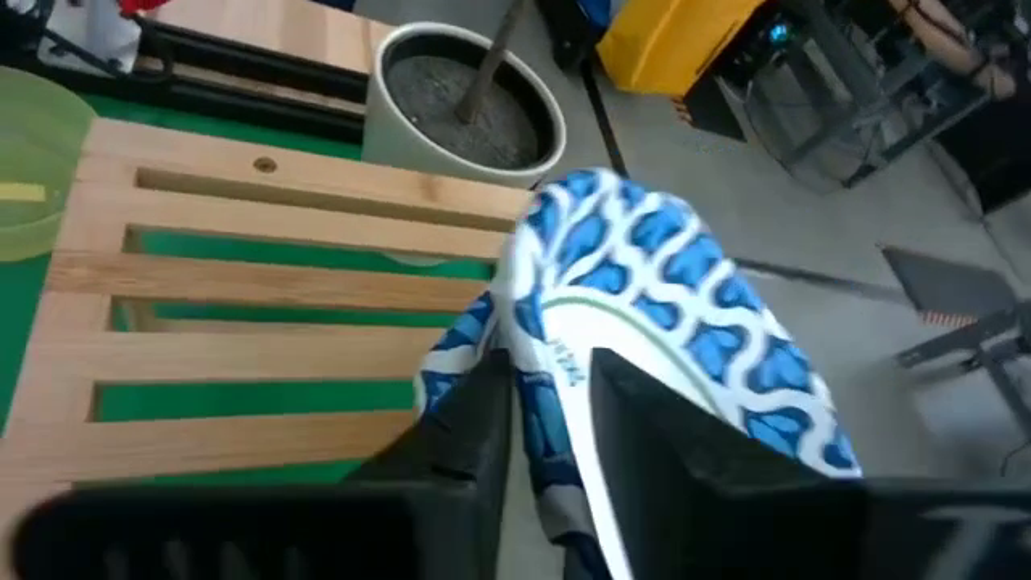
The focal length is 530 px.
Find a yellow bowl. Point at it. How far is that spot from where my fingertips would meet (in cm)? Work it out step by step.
Where the fingertips would meet: pixel (566, 379), depth ≈ 10.9 cm
Yellow bowl: pixel (44, 115), depth ≈ 31.9 cm
Ahead = object depth − fingertip depth = 31.9 − 10.9 = 21.0 cm
Right of the fingertips ≈ -29.9 cm
Down from the fingertips ≈ -12.6 cm
Total distance = √(ahead² + right² + down²) = √(21.0² + (-29.9)² + (-12.6)²) = 38.6 cm
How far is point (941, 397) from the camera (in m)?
2.241
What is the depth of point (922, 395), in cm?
218.8
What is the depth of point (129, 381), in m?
0.144
